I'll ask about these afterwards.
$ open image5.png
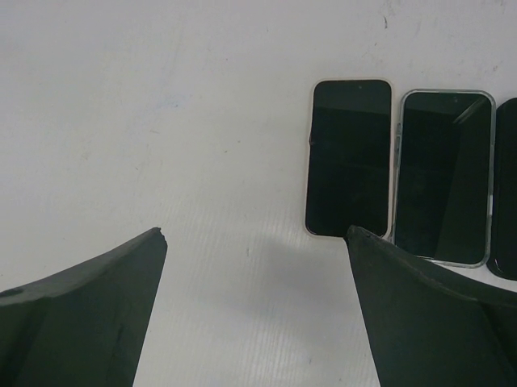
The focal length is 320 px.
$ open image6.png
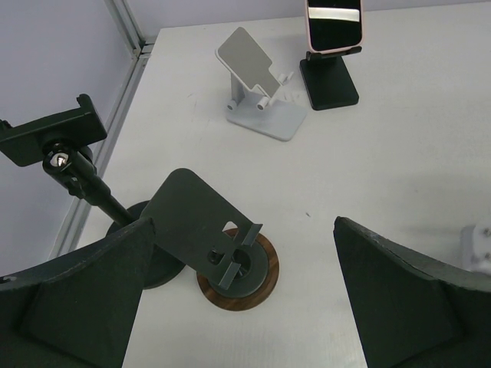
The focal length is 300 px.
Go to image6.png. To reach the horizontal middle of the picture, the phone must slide left.
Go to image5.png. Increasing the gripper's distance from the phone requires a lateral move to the left.
